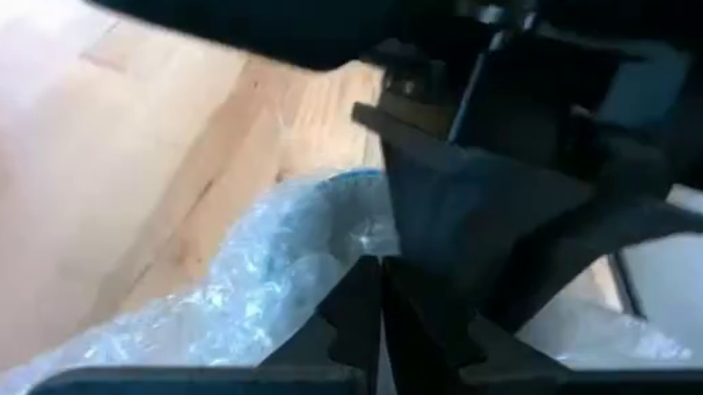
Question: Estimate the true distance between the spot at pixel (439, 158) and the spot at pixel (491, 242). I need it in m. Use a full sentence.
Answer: In the real scene, the spot at pixel (439, 158) and the spot at pixel (491, 242) are separated by 0.026m, point to point.

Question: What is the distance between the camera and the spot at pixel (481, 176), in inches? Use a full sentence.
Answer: Seen from the camera, the spot at pixel (481, 176) lies at a depth of 3.5in.

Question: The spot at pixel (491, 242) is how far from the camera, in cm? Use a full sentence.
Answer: Measured from the camera, the spot at pixel (491, 242) is 10.1cm away.

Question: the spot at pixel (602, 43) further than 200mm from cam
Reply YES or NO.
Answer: NO

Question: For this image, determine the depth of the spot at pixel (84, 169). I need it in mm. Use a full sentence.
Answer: Relative to the camera, the spot at pixel (84, 169) sits at a depth of 214mm.

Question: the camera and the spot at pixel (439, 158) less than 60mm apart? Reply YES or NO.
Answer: NO

